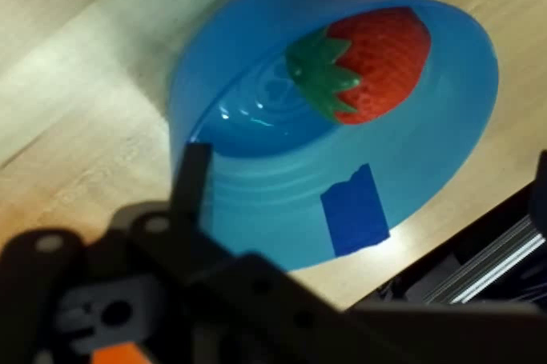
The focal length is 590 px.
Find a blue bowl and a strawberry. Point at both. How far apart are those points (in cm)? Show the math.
Blue bowl: pixel (319, 182), depth ≈ 25.3 cm
Strawberry: pixel (354, 62), depth ≈ 18.2 cm
Offset in the image plane ≈ 4.7 cm
Depth offset = 25.3 − 18.2 = 7.1 cm
Total distance = √(offset in the image plane² + depth offset²) = √(4.7² + 7.1²) = 8.5 cm
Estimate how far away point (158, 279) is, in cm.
10.4
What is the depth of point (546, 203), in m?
0.153
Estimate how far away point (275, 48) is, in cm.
16.0
